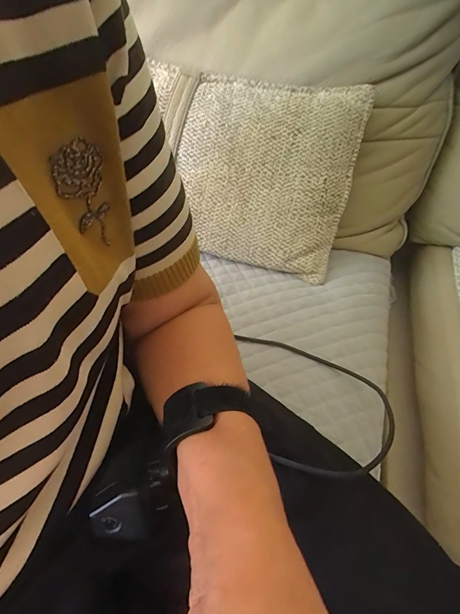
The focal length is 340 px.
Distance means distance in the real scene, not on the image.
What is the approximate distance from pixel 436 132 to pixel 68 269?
26.17 inches

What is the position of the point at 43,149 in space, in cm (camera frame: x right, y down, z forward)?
(-8.0, -6.7, 14.5)

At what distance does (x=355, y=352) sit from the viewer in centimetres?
44.7

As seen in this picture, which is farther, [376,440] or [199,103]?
[199,103]

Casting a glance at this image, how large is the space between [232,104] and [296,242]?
233 millimetres

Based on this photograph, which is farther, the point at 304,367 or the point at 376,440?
the point at 304,367

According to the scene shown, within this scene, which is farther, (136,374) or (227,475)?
(136,374)

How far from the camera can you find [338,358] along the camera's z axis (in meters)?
0.432

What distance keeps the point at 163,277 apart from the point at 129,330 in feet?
0.176

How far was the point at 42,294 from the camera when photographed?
0.465 ft

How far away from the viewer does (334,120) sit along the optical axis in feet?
1.658

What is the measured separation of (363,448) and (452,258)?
0.429 metres

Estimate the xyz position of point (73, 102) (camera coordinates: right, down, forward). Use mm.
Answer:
(-67, -88, 145)

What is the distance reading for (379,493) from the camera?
30.4cm

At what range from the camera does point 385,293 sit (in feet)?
1.839

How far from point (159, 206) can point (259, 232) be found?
1.136ft

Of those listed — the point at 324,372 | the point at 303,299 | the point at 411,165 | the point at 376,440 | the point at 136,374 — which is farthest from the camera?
the point at 411,165

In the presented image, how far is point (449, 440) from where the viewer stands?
424mm

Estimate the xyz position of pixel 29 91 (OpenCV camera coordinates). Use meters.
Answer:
(-0.079, -0.085, 0.133)

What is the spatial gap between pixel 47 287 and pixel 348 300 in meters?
0.445

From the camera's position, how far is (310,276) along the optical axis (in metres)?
0.544

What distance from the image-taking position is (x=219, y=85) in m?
0.533

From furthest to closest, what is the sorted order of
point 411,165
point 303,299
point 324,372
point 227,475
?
point 411,165 → point 303,299 → point 324,372 → point 227,475
